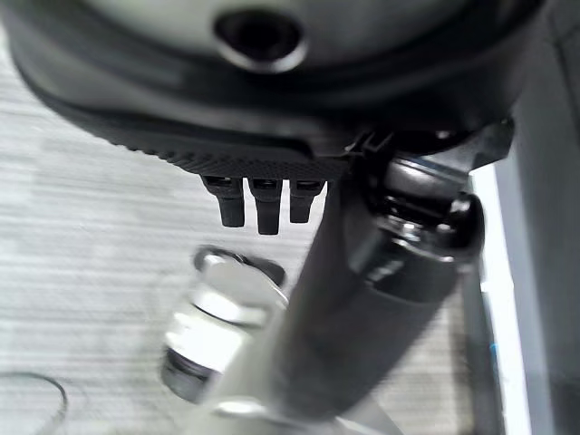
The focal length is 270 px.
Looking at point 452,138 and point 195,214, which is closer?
point 452,138

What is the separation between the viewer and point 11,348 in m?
0.50

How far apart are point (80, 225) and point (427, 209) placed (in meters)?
0.68

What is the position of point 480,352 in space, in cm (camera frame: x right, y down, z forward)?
(37.5, 26.4, 58.3)

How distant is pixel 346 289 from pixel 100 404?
68.1 centimetres

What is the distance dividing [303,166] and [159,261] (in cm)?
58.5

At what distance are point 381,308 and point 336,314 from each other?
1.5cm

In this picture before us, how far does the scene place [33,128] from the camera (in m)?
0.55

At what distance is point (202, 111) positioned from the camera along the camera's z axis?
5.5 cm

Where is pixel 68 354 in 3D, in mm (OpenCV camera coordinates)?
(-448, 241, 520)

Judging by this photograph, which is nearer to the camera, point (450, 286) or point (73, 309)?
point (450, 286)

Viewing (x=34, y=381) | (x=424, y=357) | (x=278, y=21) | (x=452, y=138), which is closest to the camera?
(x=278, y=21)

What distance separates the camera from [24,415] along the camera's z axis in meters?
0.49

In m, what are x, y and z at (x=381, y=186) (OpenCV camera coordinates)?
(0.019, -0.010, 0.066)

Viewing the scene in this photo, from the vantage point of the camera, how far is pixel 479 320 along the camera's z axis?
1.927 ft

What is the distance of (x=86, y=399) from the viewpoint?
518 mm

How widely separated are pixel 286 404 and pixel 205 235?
52.7 centimetres

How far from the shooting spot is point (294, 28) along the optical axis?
42mm

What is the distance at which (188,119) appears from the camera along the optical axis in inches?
2.21

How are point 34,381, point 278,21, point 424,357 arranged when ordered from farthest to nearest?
point 424,357 → point 34,381 → point 278,21

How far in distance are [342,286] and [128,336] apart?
62.4 cm

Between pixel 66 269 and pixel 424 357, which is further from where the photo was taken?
pixel 424 357

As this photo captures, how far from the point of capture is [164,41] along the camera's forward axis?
43 mm
